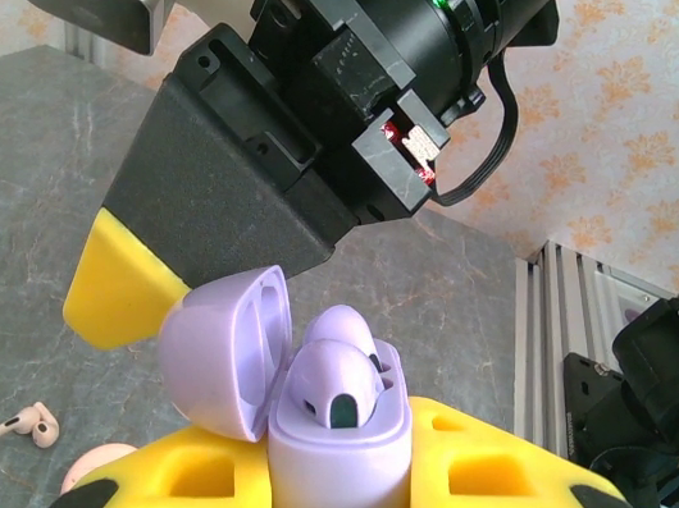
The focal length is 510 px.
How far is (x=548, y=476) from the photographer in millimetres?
64

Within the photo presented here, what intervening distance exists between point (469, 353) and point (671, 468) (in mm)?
181

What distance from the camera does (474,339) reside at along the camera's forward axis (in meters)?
0.49

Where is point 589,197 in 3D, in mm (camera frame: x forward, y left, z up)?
(643, -320, 72)

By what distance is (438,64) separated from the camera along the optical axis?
0.15m

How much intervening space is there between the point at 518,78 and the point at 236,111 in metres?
0.55

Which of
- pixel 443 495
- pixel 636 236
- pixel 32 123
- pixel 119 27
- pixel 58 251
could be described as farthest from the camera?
pixel 636 236

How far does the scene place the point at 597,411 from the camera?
0.42 m

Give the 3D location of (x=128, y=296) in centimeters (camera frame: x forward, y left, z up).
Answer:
(12.0, 5.0, -1.0)

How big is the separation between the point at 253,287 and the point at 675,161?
66.7cm

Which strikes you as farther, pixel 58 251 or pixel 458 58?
pixel 58 251

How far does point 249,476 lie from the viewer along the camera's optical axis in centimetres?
6.5

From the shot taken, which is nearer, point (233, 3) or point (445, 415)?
point (445, 415)

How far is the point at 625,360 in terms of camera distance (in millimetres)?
374

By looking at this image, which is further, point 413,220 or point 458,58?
point 413,220

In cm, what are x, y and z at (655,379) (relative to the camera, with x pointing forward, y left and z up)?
(35.0, -21.8, -8.7)

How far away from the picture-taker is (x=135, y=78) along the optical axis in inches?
29.45

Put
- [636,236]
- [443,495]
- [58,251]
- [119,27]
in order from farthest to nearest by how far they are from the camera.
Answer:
[636,236] → [58,251] → [119,27] → [443,495]

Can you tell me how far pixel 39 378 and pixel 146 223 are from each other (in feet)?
0.94

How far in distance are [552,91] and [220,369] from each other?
62.2 cm

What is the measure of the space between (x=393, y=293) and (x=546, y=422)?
18.0 centimetres

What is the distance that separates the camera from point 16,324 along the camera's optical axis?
14.15 inches

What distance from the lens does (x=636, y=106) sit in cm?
57.1
